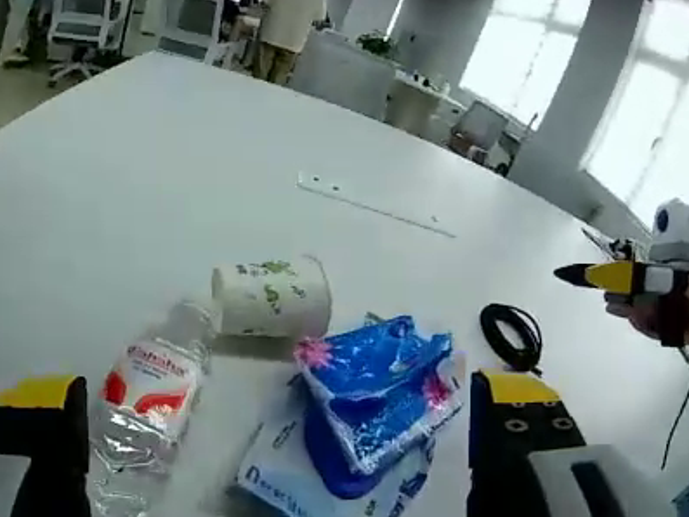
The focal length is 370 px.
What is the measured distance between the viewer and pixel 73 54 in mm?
2093

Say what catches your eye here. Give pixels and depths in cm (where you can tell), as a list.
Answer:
- cup (271, 295): 26.1 cm
- cable coil (512, 332)
- tabletop (146, 153): 42.4 cm
- wipes pack (358, 420): 23.6 cm
- bottle (137, 415): 15.0 cm

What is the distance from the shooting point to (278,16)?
88.01 inches

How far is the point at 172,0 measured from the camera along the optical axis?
1821 mm

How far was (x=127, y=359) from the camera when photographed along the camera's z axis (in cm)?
17.2

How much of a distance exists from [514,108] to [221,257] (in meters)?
3.846

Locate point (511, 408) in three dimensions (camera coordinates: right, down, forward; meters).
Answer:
(0.048, 0.042, 0.089)

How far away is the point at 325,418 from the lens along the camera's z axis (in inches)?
9.21

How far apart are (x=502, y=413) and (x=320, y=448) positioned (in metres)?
0.175

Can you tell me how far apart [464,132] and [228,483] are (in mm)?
3271

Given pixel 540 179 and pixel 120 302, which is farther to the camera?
pixel 540 179

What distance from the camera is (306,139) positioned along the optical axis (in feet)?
2.262

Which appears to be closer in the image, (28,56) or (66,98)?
(66,98)

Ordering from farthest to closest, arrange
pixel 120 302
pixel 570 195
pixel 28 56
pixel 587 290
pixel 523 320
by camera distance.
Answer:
pixel 28 56
pixel 570 195
pixel 587 290
pixel 523 320
pixel 120 302

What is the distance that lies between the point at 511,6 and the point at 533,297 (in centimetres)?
443.4

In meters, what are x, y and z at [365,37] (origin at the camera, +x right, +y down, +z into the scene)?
(0.296, -2.249, 3.293)

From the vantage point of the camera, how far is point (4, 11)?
163.7 centimetres

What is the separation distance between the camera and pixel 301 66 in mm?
1502
